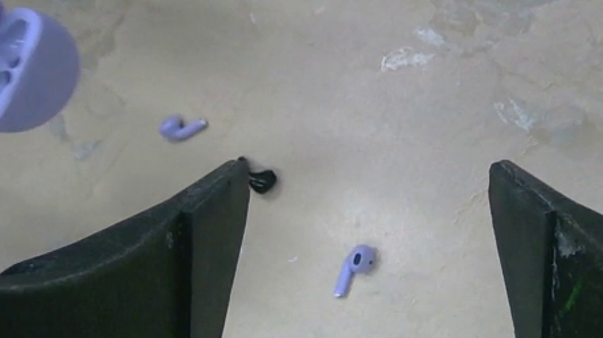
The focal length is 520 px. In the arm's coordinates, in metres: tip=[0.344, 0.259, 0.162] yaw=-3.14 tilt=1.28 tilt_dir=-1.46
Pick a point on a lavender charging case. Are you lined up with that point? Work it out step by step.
Lavender charging case: pixel (9, 64)
Where the gripper would land if lowered straight down: (463, 237)
Offset right in the image ≈ -0.138 m
Offset up in the image ≈ 0.049 m
Image right, in the arm's axes = (cos(yaw), sin(yaw)) = (cos(-3.14), sin(-3.14)) = (-1.000, -0.002)
Image up, in the arm's axes = (-sin(yaw), cos(yaw)) = (0.002, -1.000)
Move = offset right · image right + offset up · image up = -0.138 · (-1.000, -0.002) + 0.049 · (0.002, -1.000) = (0.138, -0.049) m
Goal = tip + move = (0.344, 0.259) + (0.138, -0.049) = (0.482, 0.210) m
Length of the move = √(0.138² + (-0.049)²) = 0.146 m
Lined up (within 0.02 m)? 0.146 ≥ 0.02, so no
